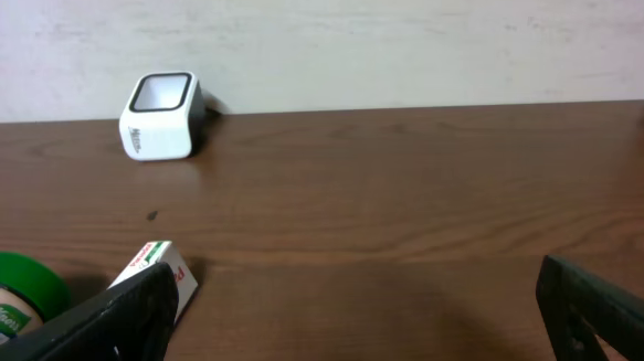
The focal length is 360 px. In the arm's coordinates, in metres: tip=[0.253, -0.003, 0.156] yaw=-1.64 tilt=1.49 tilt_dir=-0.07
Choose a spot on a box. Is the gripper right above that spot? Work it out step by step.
Box: pixel (158, 251)
Where the gripper would land: below the image
Offset right in the image ~ -0.146 m
Offset up in the image ~ 0.131 m
Image right, in the arm's axes = (cos(yaw), sin(yaw)) = (cos(-1.64), sin(-1.64)) = (-0.069, -0.998)
Image up, in the arm's axes = (-sin(yaw), cos(yaw)) = (0.998, -0.069)
Move = offset right * image right + offset up * image up = -0.146 * (-0.069, -0.998) + 0.131 * (0.998, -0.069) = (0.141, 0.137) m
Target = tip + move = (0.253, -0.003) + (0.141, 0.137) = (0.394, 0.134) m
Distance to move = sqrt(0.141**2 + 0.137**2) = 0.197 m
Lined up (within 0.02 m)? 0.197 >= 0.02, so no
